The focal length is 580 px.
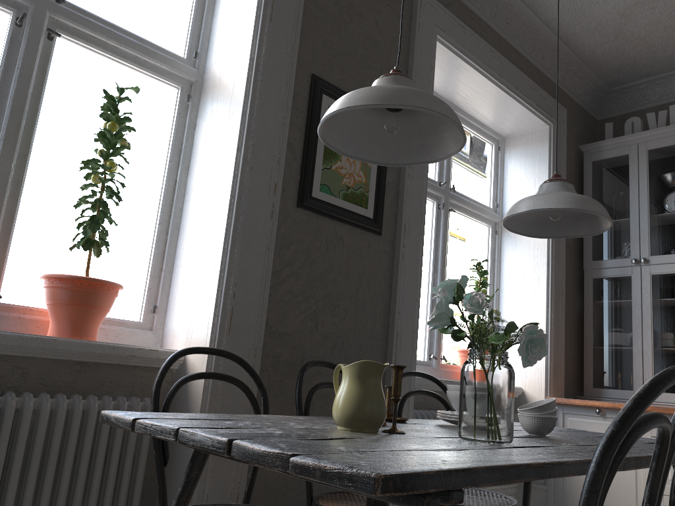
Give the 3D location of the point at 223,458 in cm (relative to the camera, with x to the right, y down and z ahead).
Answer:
(-49, 73, 207)

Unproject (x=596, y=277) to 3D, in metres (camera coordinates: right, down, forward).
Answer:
(1.68, 0.18, 4.19)

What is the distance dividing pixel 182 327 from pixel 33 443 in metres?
0.64

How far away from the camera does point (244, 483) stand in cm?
212

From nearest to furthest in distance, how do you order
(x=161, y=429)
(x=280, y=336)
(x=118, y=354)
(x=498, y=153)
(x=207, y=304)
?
(x=161, y=429), (x=118, y=354), (x=207, y=304), (x=280, y=336), (x=498, y=153)

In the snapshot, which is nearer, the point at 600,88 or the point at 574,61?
the point at 574,61

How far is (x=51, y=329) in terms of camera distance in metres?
1.97

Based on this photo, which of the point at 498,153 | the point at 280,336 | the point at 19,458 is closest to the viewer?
the point at 19,458

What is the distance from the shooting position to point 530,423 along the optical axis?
182 cm

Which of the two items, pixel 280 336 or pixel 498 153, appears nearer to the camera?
pixel 280 336

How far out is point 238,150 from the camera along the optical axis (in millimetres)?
2271

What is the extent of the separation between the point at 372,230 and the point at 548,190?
3.05ft

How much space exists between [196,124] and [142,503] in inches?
60.4

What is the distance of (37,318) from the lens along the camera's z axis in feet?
6.72

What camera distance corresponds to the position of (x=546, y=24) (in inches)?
155

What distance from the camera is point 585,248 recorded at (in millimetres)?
4297

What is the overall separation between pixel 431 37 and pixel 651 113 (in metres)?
2.05

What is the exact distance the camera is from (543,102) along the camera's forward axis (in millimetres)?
4134

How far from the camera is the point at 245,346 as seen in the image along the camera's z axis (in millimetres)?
2179

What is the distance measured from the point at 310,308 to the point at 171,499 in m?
0.88

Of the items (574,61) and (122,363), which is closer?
(122,363)

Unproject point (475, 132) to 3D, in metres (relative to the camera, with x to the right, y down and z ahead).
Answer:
(0.82, -0.88, 4.25)

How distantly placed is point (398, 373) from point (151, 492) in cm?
121
